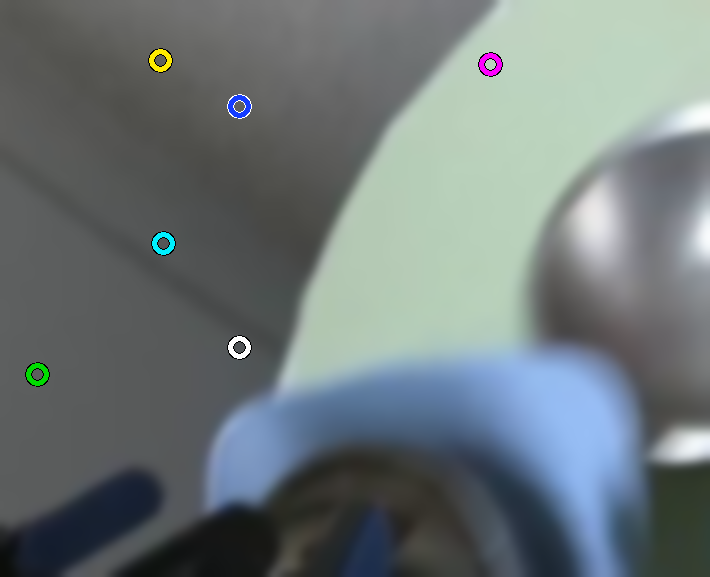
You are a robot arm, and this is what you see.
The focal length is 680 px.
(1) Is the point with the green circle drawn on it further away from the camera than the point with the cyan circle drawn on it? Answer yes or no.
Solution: No.
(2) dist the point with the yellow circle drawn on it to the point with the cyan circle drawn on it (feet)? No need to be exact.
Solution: 1
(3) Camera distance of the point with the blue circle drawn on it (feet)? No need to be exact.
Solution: 4
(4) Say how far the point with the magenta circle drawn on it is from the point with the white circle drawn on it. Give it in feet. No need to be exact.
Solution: 3
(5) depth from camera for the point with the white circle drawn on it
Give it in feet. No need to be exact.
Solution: 4
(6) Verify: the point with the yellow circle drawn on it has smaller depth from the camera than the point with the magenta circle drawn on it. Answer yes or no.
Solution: No.
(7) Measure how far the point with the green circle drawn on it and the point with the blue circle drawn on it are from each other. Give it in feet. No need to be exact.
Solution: 2
